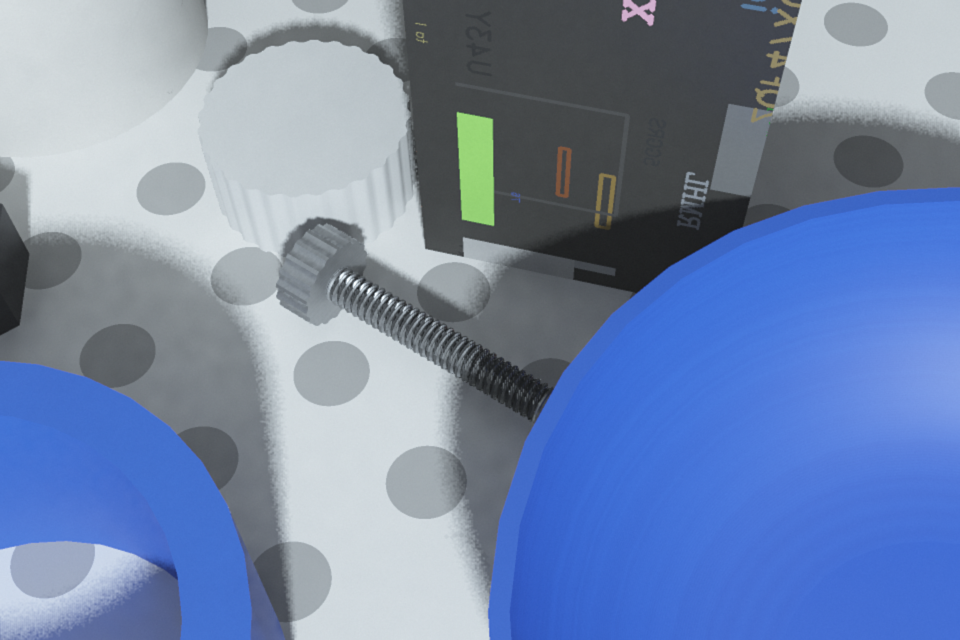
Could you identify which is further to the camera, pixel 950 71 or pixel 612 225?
pixel 950 71

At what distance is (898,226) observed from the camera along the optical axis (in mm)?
210

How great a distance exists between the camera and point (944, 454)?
0.729 ft

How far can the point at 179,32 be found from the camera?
0.278m

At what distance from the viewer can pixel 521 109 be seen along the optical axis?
216mm

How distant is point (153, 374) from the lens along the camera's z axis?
243mm

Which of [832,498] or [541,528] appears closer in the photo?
[541,528]

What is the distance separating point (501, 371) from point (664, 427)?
34mm

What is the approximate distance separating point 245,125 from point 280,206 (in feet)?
0.068

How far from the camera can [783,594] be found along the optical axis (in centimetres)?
21.1

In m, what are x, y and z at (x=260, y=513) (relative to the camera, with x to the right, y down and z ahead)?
(-0.041, 0.036, 0.226)

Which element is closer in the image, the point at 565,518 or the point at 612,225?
the point at 565,518

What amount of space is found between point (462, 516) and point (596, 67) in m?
0.085

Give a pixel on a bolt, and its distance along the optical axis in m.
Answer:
[341, 285], 0.239 m

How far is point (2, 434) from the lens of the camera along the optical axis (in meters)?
0.189

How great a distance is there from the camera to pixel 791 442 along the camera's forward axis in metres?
0.220

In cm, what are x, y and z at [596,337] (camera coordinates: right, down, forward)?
(1.8, 0.3, 19.2)

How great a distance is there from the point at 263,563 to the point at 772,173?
13.8 centimetres
